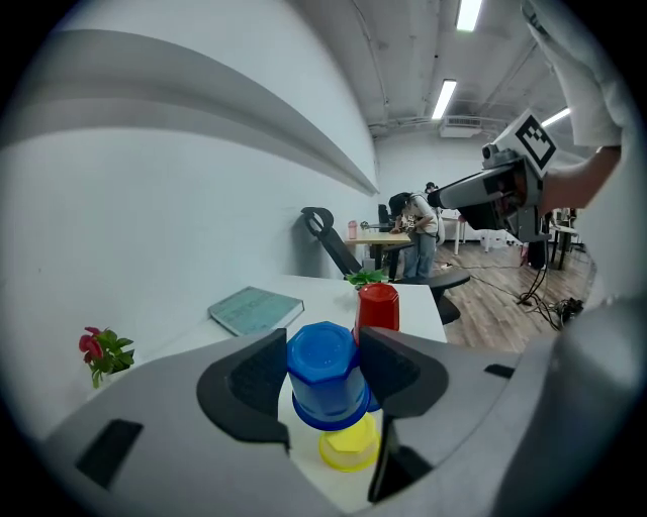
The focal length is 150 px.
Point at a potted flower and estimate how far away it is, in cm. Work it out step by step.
Position in the image: (360, 279)
Edges: (349, 283), (381, 273)
Size in the image = √((381 − 349)² + (283 − 273)²) = 34 px
Real size ≈ 9.3 cm
Distance from the camera = focal length × real size ÷ size in the image = 150 × 9.3 ÷ 34 = 41.0 cm
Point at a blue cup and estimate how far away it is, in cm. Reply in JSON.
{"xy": [331, 394], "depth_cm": 7.8}
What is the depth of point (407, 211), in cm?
155.3
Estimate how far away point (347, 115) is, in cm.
125.3
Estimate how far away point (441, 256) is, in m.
2.747
